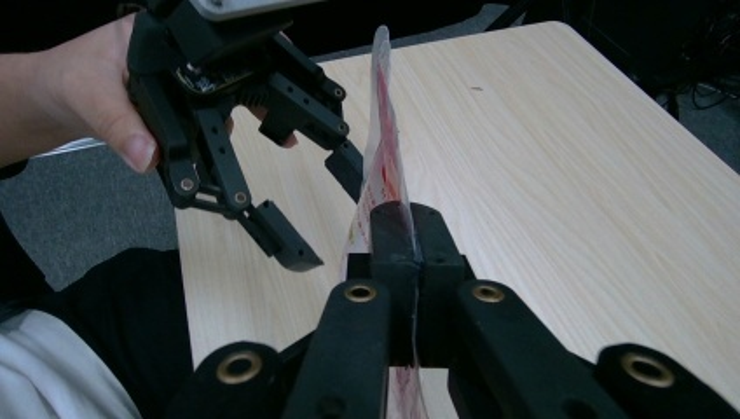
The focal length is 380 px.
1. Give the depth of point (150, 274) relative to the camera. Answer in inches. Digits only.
16
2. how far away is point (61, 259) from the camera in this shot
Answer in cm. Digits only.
98
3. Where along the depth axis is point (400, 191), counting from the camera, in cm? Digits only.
10
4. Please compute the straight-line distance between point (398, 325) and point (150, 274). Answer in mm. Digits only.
413
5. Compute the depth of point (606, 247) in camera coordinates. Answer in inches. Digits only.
15
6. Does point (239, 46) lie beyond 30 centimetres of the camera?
no
